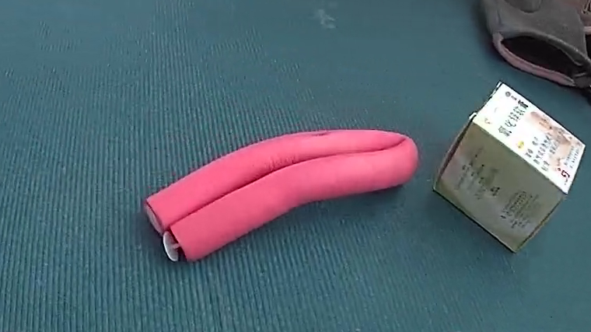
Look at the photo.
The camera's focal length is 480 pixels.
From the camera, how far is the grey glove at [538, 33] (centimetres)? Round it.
27 centimetres

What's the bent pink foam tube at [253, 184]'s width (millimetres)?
29 millimetres

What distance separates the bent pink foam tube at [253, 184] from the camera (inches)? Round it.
7 inches

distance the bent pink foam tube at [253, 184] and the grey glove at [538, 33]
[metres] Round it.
0.25 metres

